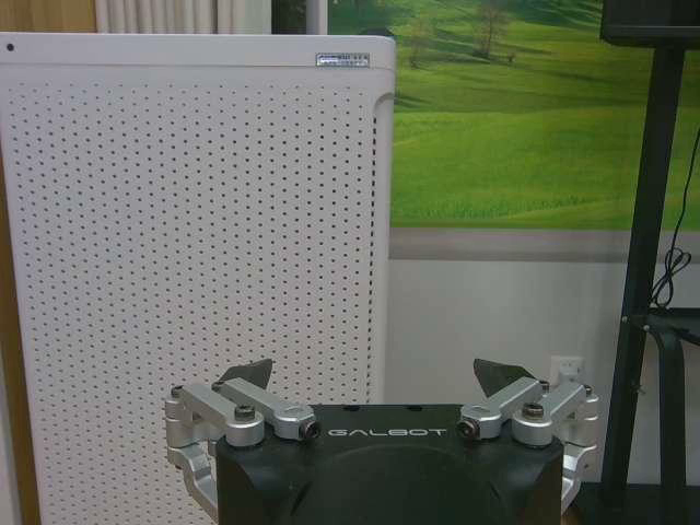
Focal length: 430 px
Input: Looking at this photo, what's the depth of the appliance at <198, 264>?
A: 61.4 centimeters B: 274.6 centimeters C: 129.9 centimeters
Output: A
Input: So how far away from us is pixel <278, 201> in this picture?
A: 117.6 centimeters B: 59.6 centimeters
Output: B
Input: Find the distance between pixel <532, 249> and the camera.
A: 53.3 centimeters B: 25.5 centimeters C: 111.4 centimeters D: 12.2 centimeters
Output: C
Input: From where the camera stands, is pixel <533, 141> or pixel <76, 217> closer?
A: pixel <76, 217> B: pixel <533, 141>
Output: A
Input: Guess how far pixel <109, 500> is from the lens.
A: 31.9 centimeters B: 68.1 centimeters
Output: B
